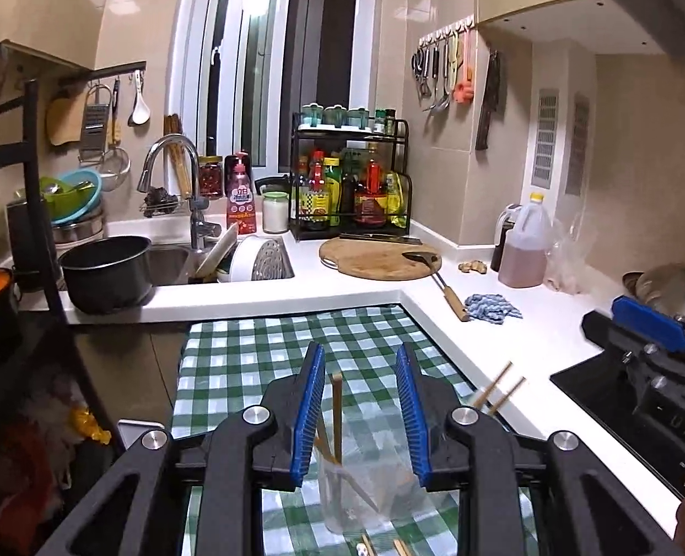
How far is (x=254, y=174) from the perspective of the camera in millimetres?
1230

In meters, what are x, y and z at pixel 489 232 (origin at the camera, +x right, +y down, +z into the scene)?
(0.428, -0.132, 0.921)

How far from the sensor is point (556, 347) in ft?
1.782

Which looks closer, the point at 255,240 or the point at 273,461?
the point at 273,461

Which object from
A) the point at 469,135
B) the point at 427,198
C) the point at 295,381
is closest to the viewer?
the point at 295,381

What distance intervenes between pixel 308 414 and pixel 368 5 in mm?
1469

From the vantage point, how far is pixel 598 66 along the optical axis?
0.632 meters

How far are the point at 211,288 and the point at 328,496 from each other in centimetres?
58.3

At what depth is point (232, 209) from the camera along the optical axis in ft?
3.580

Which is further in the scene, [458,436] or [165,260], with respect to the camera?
[165,260]

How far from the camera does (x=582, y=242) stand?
2.300 ft

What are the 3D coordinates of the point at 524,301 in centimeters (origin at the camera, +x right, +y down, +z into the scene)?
(43.3, 6.0, 72.4)

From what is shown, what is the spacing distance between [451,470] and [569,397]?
0.499m

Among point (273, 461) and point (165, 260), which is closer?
point (273, 461)

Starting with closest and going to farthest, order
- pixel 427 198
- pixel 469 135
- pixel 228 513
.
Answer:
pixel 228 513
pixel 469 135
pixel 427 198

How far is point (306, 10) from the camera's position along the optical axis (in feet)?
3.312

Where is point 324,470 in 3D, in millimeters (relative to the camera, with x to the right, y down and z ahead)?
(-17, 162, 252)

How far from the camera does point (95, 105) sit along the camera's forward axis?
85.6cm

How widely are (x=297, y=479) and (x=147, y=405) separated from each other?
88.2cm

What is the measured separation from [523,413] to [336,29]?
1368mm

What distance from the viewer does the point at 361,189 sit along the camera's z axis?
112.5 cm

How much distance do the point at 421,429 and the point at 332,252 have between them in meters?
0.876

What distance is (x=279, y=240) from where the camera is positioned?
110.8cm
